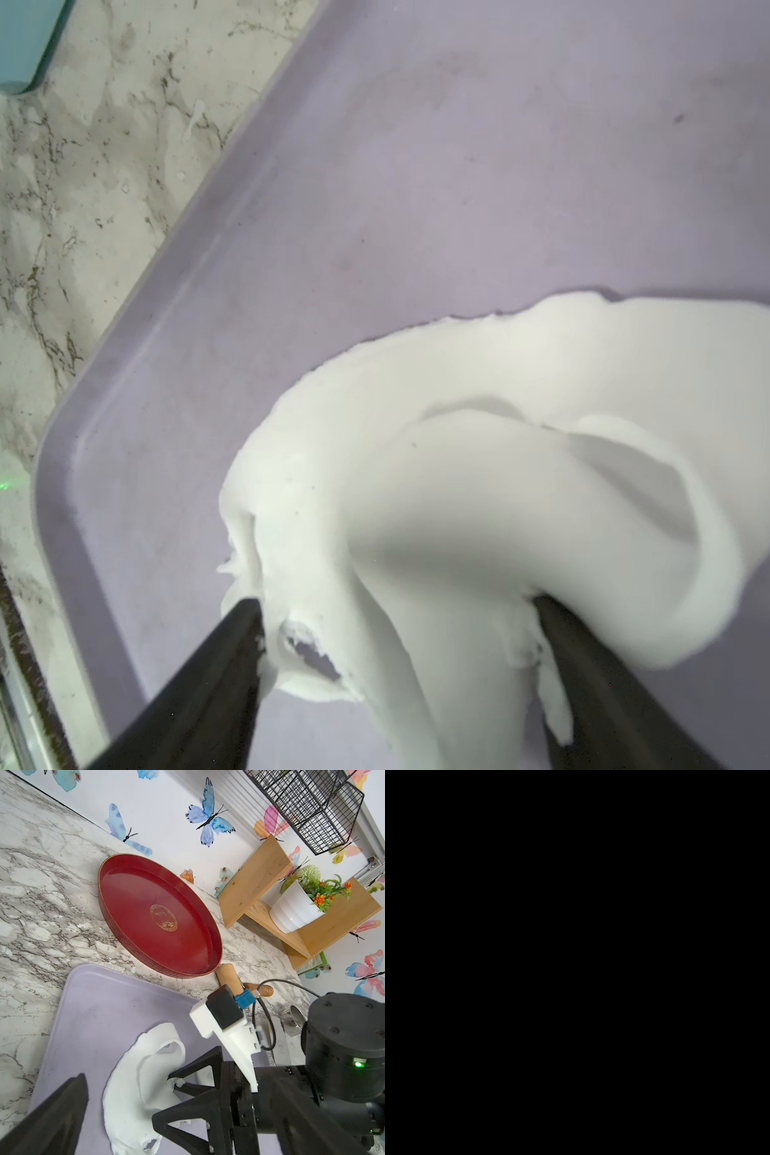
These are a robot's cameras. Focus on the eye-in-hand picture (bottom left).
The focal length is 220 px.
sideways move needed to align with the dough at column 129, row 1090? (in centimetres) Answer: left by 6 cm
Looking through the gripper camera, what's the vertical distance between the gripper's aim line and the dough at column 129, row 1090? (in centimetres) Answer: down by 15 cm
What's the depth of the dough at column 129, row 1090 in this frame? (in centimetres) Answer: approximately 25 cm
